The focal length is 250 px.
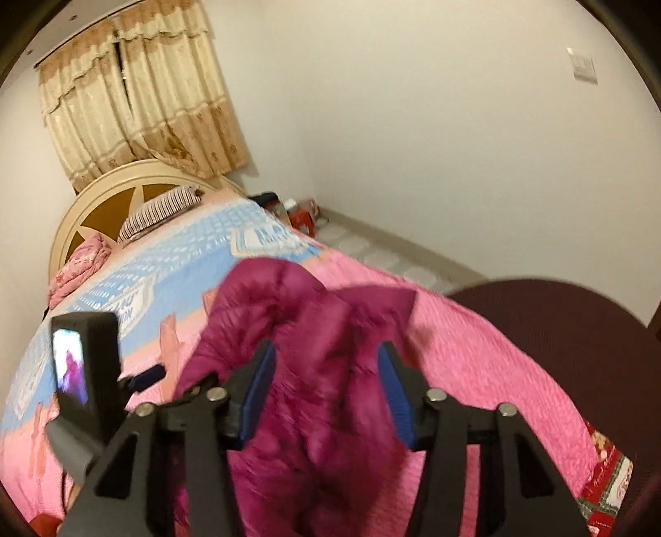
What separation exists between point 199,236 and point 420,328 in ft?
2.89

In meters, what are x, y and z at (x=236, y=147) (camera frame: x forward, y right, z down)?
(1.680, -0.674, -1.049)

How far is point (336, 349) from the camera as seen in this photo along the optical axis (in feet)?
0.62

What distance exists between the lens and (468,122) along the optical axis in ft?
2.42

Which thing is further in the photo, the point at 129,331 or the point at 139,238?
the point at 139,238

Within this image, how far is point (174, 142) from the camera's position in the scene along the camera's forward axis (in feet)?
4.75

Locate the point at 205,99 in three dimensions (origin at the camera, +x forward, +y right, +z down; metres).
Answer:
(1.376, -0.875, -1.373)

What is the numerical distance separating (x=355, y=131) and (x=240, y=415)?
5.226ft

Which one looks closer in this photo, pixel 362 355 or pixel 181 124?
pixel 362 355

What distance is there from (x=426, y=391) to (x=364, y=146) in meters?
1.54

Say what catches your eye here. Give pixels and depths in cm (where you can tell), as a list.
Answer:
- cream headboard (103,194)
- striped pillow (161,211): 134.4 cm
- jacket (314,331): 19.7 cm

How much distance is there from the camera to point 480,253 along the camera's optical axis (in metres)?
1.07

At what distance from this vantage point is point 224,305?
0.28m

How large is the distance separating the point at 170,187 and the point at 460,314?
196.1 centimetres

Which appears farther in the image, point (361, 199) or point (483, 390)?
point (361, 199)

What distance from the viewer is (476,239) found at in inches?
41.33

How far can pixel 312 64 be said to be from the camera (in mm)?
1192

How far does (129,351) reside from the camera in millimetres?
429
